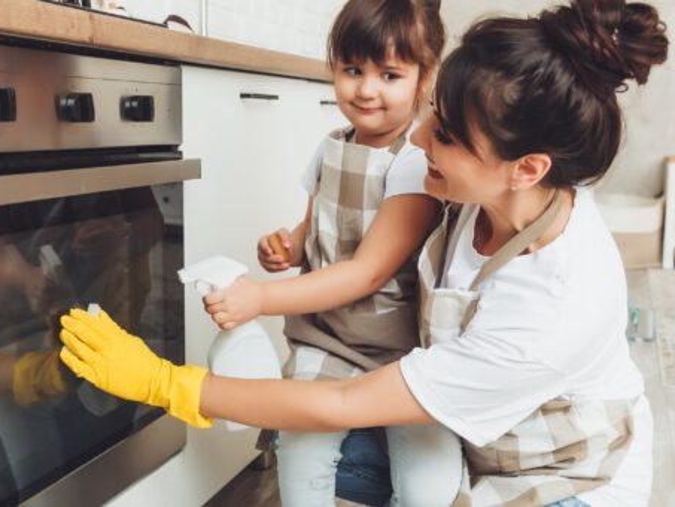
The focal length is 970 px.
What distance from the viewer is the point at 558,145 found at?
937 mm

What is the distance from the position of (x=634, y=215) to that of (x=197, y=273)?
3.96m

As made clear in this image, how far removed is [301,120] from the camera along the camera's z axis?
1958mm

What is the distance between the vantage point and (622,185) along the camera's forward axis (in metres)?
5.27

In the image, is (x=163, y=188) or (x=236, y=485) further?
(x=236, y=485)

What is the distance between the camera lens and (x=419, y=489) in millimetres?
1137

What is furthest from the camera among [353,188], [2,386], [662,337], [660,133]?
[660,133]

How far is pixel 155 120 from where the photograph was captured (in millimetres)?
1366

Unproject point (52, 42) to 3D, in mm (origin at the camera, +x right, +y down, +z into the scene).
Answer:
(-337, -249, 1144)

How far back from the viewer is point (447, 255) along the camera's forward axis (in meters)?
1.16

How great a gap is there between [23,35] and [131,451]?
0.60 meters

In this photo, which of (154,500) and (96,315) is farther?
(154,500)

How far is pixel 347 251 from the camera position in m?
1.31

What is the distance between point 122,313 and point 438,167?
55 centimetres

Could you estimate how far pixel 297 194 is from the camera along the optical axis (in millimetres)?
2005

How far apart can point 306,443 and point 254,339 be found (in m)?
0.16

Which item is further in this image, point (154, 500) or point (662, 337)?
point (662, 337)

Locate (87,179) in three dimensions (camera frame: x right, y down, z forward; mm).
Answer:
(-301, -89, 1160)

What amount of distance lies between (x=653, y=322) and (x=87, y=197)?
256 centimetres

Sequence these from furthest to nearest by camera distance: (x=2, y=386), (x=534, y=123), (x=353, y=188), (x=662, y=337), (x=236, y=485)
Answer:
(x=662, y=337) > (x=236, y=485) > (x=353, y=188) > (x=2, y=386) > (x=534, y=123)

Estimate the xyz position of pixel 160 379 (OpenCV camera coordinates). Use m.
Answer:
(-0.19, 0.13, 1.02)

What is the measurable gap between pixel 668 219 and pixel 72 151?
161 inches

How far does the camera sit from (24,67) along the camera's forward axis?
1094 mm
